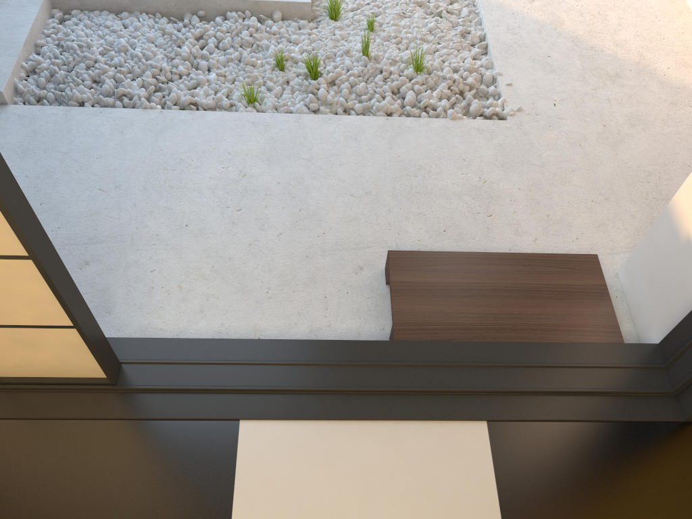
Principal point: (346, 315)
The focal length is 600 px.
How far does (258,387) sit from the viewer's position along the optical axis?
161cm

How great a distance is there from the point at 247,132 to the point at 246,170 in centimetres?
21

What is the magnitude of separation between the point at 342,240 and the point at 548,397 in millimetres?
873

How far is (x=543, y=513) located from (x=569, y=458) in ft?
0.56

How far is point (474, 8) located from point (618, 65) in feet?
2.50

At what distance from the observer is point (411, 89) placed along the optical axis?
8.47 ft

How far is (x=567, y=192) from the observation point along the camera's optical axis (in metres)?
2.28

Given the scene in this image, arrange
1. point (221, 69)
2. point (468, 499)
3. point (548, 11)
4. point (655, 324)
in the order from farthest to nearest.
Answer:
point (548, 11) → point (221, 69) → point (655, 324) → point (468, 499)

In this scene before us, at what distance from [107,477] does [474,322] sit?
1.11 metres

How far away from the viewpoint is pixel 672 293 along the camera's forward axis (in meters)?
1.76

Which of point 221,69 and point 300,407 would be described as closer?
point 300,407

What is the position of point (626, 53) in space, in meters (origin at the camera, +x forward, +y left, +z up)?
(2.78, -1.31, 1.23)

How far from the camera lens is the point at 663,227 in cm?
181

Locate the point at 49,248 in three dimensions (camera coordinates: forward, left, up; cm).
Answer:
(118, 59, 13)

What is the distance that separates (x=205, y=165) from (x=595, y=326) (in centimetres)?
149

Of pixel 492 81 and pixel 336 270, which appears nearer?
pixel 336 270

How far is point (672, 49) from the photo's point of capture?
111 inches

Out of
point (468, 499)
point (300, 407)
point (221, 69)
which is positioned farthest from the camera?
point (221, 69)

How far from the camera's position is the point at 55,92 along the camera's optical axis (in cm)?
242

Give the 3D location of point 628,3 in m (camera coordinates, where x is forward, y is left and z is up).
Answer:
(3.02, -1.43, 1.58)

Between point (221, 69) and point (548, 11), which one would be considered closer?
point (221, 69)

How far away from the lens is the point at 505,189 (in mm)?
2269

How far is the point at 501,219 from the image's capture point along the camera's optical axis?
86.0 inches
